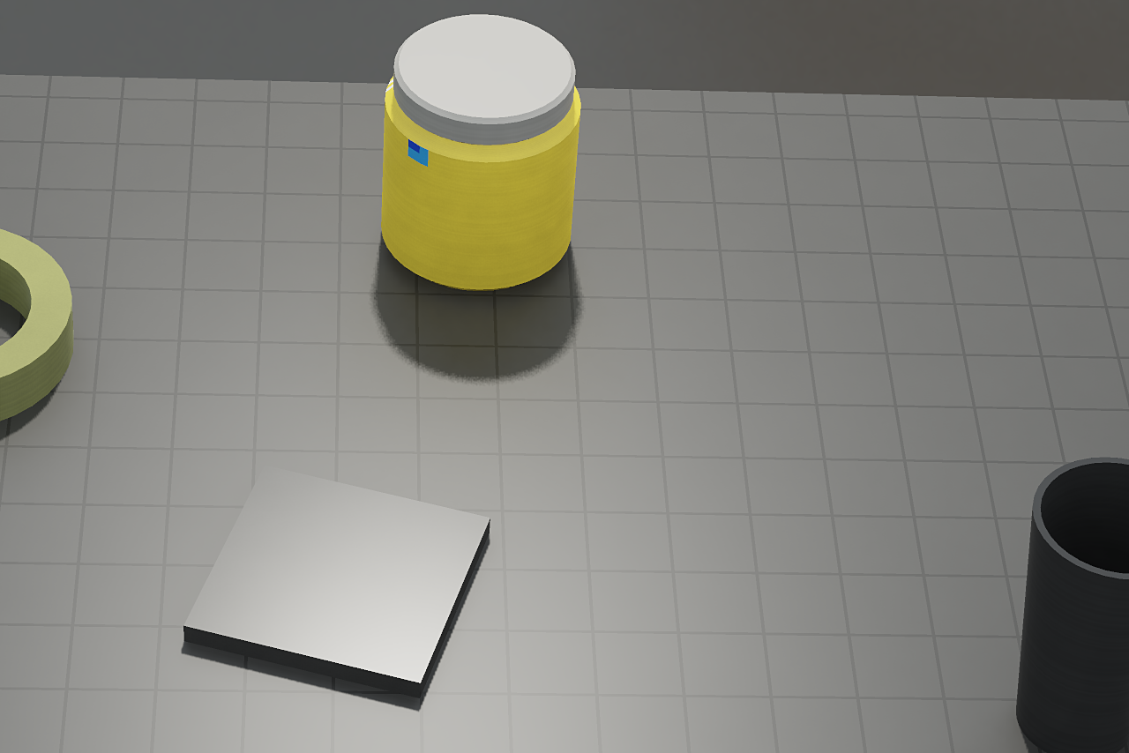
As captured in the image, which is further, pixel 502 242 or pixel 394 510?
pixel 502 242

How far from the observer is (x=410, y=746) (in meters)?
1.329

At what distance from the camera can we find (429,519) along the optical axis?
141.1cm

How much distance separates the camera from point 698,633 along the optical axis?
1383 millimetres

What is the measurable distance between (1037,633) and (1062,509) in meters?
0.049

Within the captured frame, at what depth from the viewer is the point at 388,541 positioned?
4.591 feet

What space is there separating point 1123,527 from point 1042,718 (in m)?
0.081

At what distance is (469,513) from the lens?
1415 mm

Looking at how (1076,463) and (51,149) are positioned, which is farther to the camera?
(51,149)

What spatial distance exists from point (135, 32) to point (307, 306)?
1.576 metres

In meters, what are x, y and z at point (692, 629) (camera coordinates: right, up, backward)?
(0.052, -0.102, -1.385)

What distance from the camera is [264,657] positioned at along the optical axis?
53.41 inches

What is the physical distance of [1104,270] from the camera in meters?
1.572

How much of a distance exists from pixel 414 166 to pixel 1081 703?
385 mm

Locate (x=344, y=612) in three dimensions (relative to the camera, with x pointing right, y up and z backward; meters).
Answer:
(-0.088, -0.094, -1.368)

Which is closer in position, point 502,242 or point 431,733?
point 431,733

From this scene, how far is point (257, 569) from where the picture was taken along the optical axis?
138.3cm

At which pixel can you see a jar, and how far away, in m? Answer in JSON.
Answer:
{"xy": [480, 152], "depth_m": 1.478}
